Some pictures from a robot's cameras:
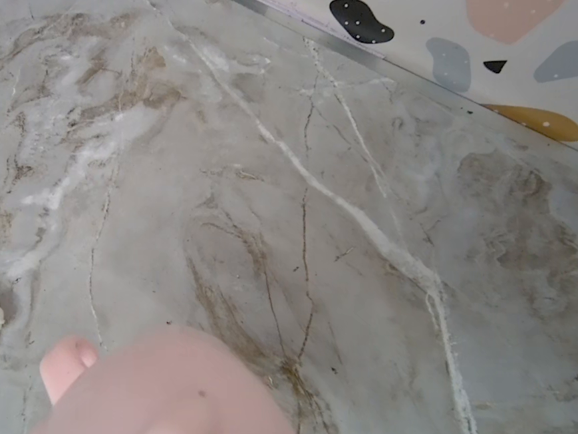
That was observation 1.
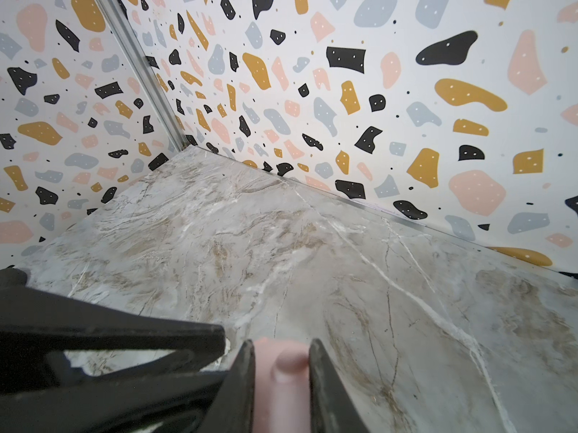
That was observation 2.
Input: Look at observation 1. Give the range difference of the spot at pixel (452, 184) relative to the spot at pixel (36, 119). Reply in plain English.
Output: By about 46 mm.
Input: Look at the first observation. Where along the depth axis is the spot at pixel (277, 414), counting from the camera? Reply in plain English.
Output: It's about 89 mm away.
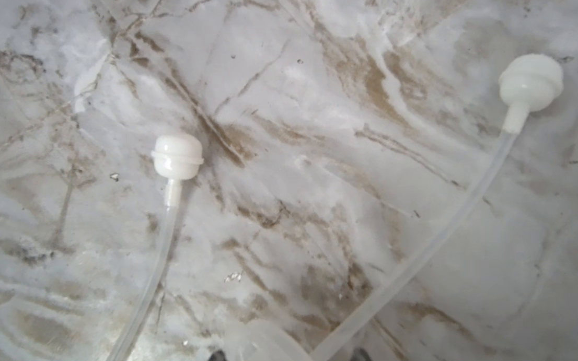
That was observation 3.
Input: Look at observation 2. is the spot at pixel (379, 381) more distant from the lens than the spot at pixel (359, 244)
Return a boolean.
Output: False
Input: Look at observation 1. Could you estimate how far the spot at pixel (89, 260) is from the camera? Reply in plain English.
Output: Roughly 257 mm from the viewpoint.
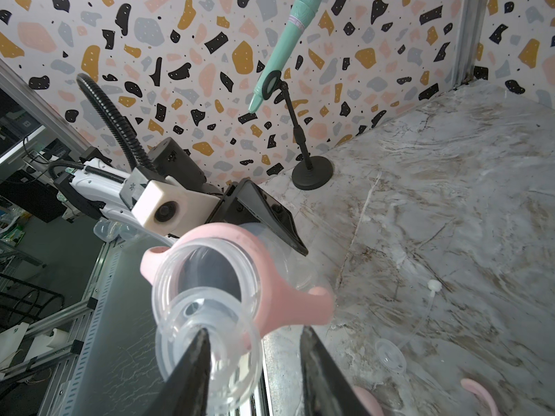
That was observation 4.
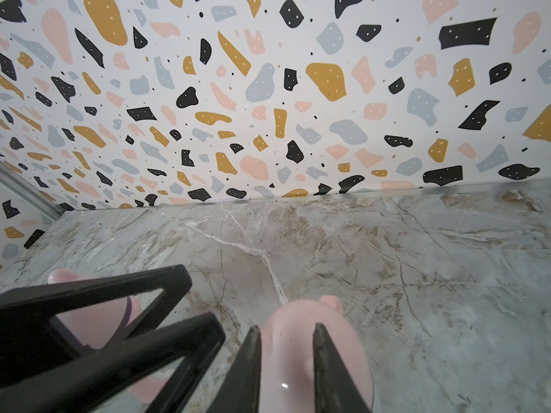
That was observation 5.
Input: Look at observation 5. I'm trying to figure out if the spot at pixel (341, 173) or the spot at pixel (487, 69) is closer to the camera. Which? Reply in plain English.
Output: The spot at pixel (487, 69), by the look of it.
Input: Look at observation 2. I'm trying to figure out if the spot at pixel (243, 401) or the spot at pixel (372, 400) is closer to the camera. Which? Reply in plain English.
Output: Pretty sure it's the spot at pixel (243, 401).
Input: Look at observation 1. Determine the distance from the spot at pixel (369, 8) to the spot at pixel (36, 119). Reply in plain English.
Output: Around 247 mm, point to point.
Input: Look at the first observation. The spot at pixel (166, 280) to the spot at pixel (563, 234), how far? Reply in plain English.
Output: About 246 mm.
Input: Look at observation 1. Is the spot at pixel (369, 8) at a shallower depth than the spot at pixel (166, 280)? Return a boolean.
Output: False
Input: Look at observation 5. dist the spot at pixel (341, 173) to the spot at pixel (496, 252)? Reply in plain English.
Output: About 242 mm, straight-line.
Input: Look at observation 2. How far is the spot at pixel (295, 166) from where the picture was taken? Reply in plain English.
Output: Approximately 488 mm.
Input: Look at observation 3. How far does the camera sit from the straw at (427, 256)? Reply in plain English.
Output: It's about 126 mm away.
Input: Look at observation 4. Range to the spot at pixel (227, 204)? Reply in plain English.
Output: About 224 mm from the camera.
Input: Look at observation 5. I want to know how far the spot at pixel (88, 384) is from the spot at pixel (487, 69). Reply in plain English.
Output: The distance is about 422 mm.
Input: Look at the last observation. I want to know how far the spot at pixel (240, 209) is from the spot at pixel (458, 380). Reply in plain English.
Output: Straight line: 400 mm.
